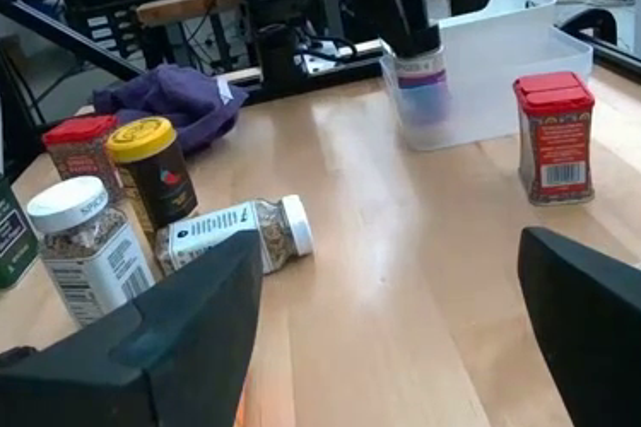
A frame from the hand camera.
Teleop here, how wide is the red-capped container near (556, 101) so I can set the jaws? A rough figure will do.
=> About 5 cm.
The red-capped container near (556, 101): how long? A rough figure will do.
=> About 10 cm.
